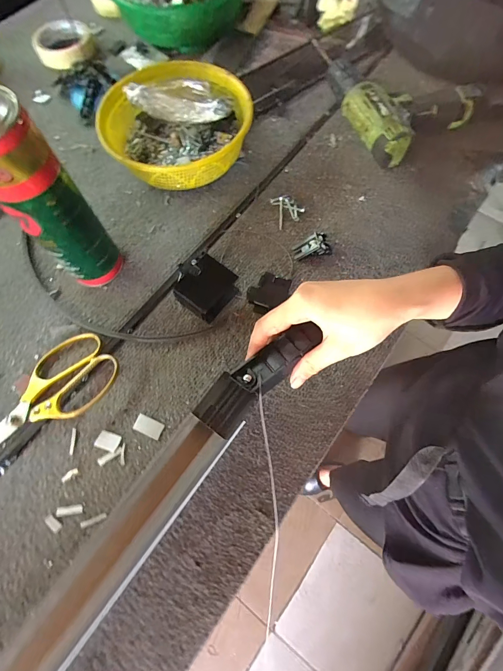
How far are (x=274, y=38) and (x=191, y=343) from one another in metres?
0.57

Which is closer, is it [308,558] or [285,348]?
[285,348]

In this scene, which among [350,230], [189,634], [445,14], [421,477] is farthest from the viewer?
[445,14]

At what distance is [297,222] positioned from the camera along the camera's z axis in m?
0.44

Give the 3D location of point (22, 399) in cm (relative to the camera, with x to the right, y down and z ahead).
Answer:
(-24.4, 6.8, 35.3)

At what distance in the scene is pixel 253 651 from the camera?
1069 millimetres

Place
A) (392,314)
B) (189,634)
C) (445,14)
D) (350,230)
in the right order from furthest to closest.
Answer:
(445,14), (350,230), (189,634), (392,314)

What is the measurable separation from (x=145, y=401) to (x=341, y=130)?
468mm

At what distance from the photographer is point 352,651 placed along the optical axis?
1054 millimetres

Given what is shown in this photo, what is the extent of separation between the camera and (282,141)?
48.5 centimetres

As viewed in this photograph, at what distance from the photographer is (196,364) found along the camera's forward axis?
38.0 cm

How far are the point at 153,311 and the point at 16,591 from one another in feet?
0.97

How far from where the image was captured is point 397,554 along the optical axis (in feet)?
1.42

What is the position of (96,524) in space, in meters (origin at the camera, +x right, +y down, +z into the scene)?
(-0.150, 0.182, 0.321)

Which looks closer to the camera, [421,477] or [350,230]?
[421,477]

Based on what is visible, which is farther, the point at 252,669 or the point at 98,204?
the point at 252,669

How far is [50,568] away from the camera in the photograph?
30.9 cm

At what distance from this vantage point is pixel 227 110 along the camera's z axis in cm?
43.6

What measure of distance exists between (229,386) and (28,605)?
0.27m

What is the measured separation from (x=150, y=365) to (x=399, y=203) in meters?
0.39

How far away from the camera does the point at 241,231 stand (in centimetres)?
43.7

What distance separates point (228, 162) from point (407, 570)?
563 mm

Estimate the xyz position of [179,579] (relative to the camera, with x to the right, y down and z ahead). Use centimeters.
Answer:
(-6.7, 22.6, 30.8)
